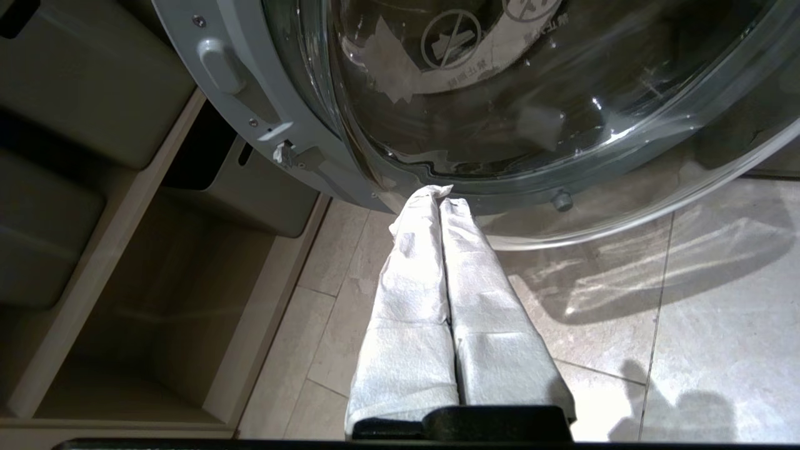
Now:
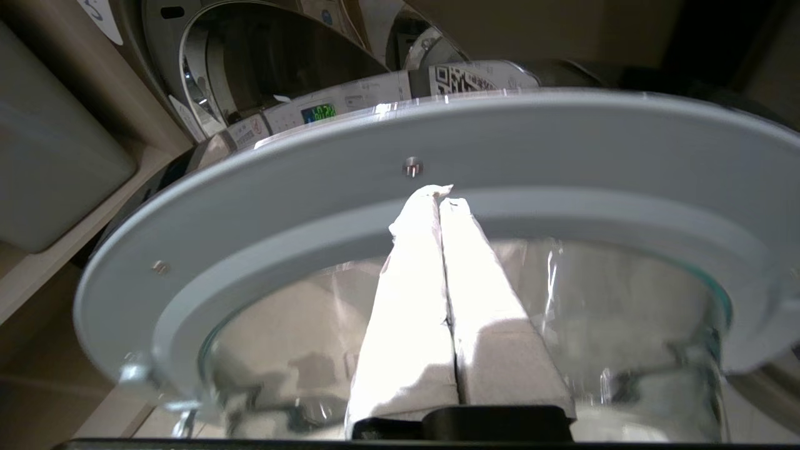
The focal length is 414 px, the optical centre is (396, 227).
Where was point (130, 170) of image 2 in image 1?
hidden
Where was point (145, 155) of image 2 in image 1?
hidden
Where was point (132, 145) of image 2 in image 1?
hidden
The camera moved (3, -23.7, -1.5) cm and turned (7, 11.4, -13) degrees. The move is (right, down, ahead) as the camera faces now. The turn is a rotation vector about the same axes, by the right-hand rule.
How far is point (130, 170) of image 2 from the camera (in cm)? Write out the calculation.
Match in image 1: hidden, so can't triangulate
Depth by eye: about 87.5 cm
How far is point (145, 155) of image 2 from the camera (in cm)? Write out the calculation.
Match in image 1: hidden, so can't triangulate
Depth by eye: about 90.3 cm
